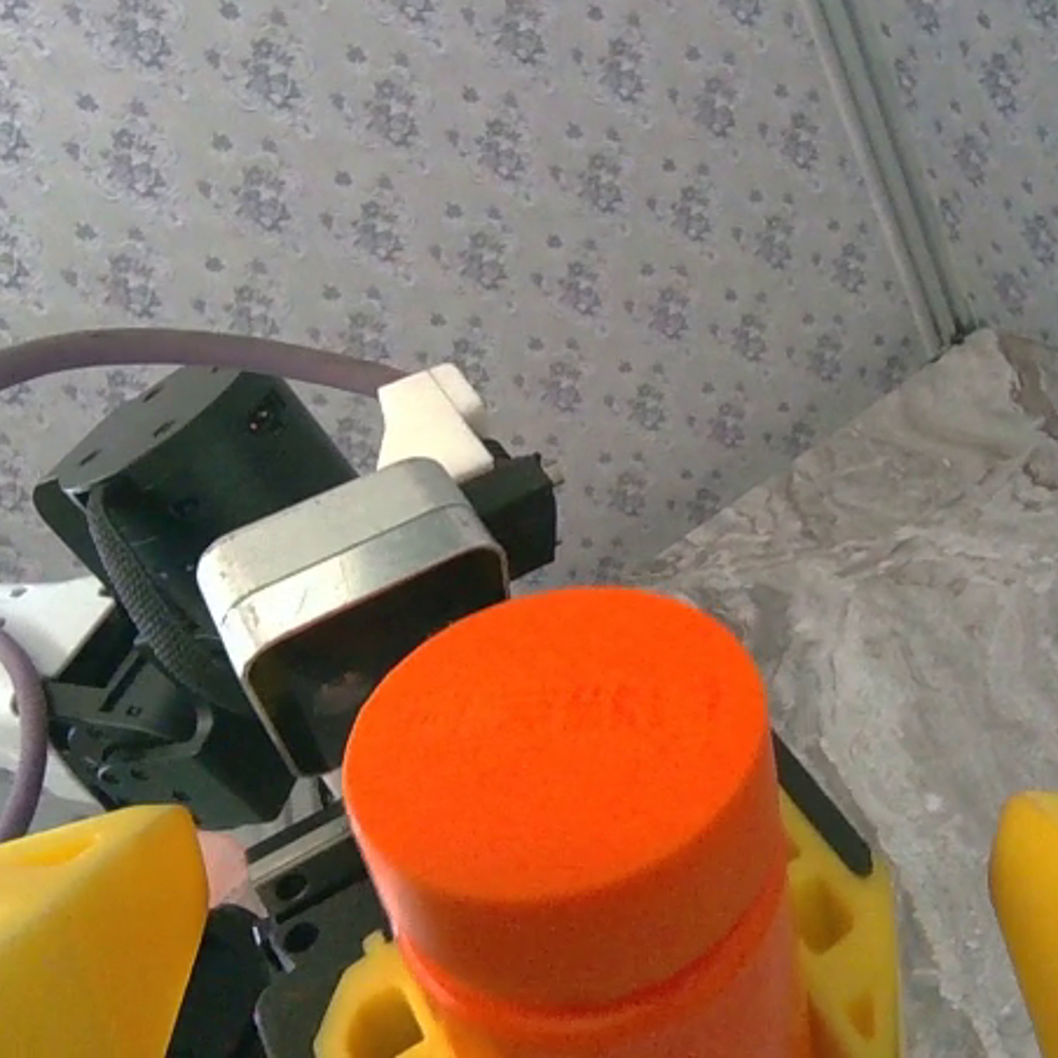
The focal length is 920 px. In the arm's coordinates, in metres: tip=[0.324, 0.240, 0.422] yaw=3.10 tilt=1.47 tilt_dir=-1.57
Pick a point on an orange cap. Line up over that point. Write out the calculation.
Orange cap: at (562, 778)
Spot straight below the gripper: (598, 843)
Offset right in the image ≈ 0.002 m
Offset up in the image ≈ 0.000 m
Image right, in the arm's axes = (cos(yaw), sin(yaw)) = (cos(3.10), sin(3.10)) = (-0.999, 0.042)
Image up, in the arm's axes = (-sin(yaw), cos(yaw)) = (-0.042, -0.999)
Move = offset right × image right + offset up × image up = 0.002 × (-0.999, 0.042) + 0.000 × (-0.042, -0.999) = (-0.002, 0.000) m
New position = tip + move = (0.324, 0.240) + (-0.002, 0.000) = (0.322, 0.240) m
Distance to move = √((-0.002)² + 0.000²) = 0.002 m
Lined up to begin with (within 0.02 m)? 0.002 < 0.02, so yes
